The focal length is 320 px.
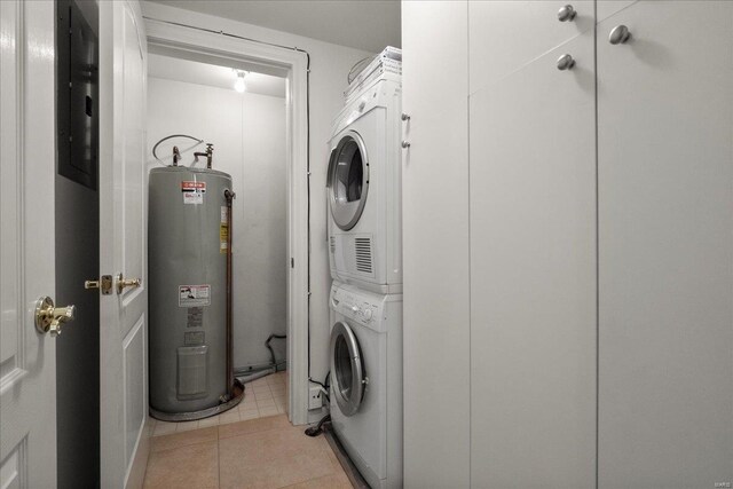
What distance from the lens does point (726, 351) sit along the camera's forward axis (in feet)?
1.57

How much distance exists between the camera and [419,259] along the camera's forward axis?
1.21 metres

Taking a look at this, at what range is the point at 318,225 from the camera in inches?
81.7

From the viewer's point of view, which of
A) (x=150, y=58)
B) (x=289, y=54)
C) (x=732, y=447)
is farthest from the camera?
(x=150, y=58)

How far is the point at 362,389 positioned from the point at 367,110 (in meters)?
1.24

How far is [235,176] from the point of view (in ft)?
9.32

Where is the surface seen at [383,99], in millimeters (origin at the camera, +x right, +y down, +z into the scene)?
(70, -611, 1359)

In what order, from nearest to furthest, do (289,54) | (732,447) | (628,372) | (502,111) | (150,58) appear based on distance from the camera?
(732,447), (628,372), (502,111), (289,54), (150,58)

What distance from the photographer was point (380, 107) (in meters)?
1.36

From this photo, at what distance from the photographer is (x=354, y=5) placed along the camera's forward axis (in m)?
1.77

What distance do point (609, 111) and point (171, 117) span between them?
298 centimetres

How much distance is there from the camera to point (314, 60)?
6.81 feet

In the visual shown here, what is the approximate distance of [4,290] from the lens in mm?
494

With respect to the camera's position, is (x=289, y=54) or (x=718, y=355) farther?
(x=289, y=54)

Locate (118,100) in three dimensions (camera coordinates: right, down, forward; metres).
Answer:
(-0.80, -0.47, 1.04)

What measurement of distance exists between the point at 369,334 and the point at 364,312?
0.34ft

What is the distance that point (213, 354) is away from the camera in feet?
7.15

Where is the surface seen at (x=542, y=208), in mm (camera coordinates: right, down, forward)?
(404, -82, 744)

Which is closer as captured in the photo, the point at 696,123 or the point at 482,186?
the point at 696,123

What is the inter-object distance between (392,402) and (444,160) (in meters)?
0.99

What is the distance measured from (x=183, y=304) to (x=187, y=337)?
0.22m

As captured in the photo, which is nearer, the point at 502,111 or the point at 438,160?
the point at 502,111

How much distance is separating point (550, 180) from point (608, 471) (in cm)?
59
